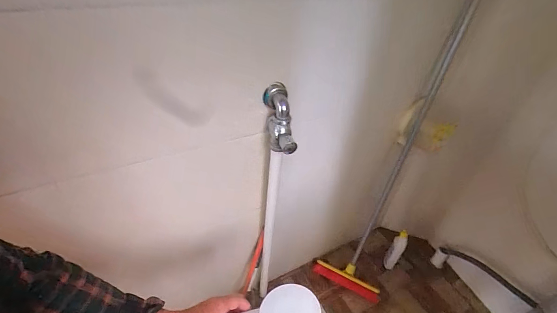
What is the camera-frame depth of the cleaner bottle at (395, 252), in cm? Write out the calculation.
Edge pixels: (406, 231), (386, 269)
Physical span across the view ≈ 20.2 cm
Apparent span = sqrt((406 - 386)^2 + (269 - 231)^2) = 43 px
Focal length ≈ 290 px
Distance from the camera = focal length * physical span / apparent span = 290 * 20.2 / 43 = 136.2 cm
